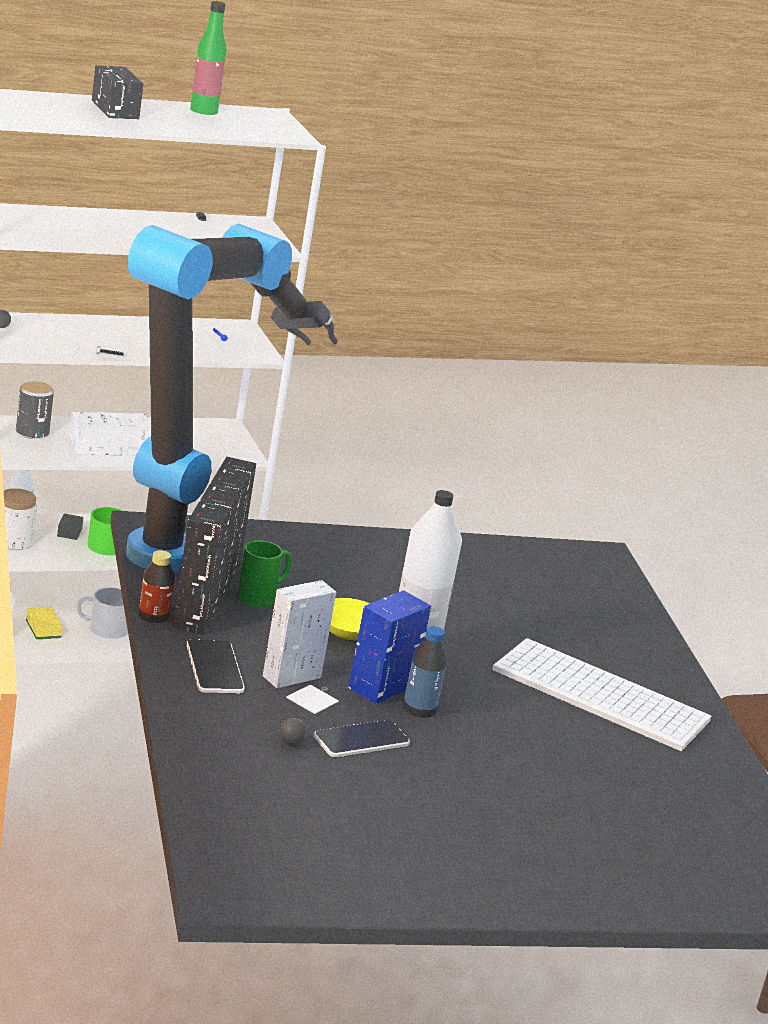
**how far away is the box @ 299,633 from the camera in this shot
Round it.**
3.4 meters

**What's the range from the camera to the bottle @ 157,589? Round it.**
3.5 meters

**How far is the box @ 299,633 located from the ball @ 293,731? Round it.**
0.2 meters

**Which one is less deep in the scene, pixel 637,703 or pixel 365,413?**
pixel 637,703

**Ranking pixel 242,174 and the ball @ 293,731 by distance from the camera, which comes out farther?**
pixel 242,174

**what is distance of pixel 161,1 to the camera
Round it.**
6.0 meters

